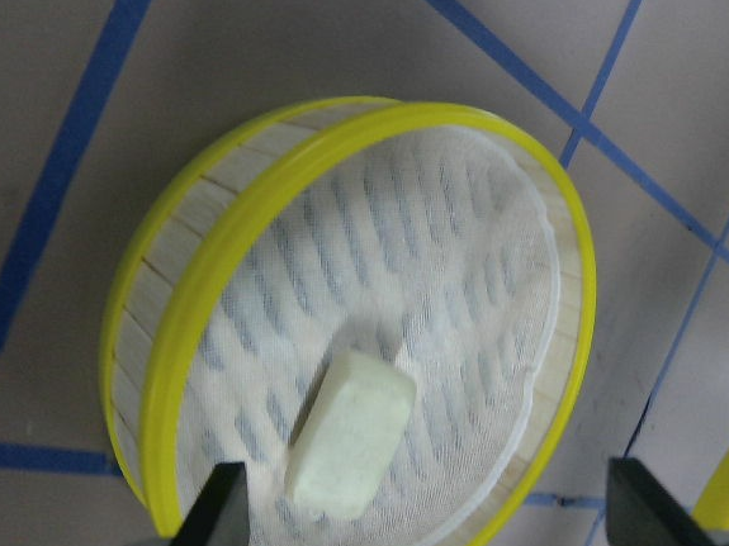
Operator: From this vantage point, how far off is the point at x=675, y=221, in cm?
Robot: 43.7
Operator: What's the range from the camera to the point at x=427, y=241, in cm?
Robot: 27.1
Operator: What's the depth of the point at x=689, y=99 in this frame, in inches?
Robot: 15.8
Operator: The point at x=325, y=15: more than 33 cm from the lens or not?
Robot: no
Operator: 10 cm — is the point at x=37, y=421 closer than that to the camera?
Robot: no
